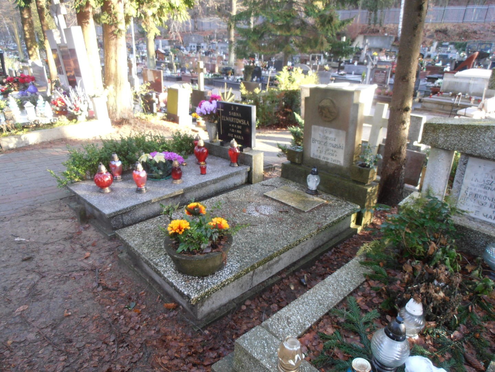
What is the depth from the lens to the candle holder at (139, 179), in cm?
323.6
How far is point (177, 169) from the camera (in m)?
3.47
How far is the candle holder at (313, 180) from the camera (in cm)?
332.3
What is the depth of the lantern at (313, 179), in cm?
332.3
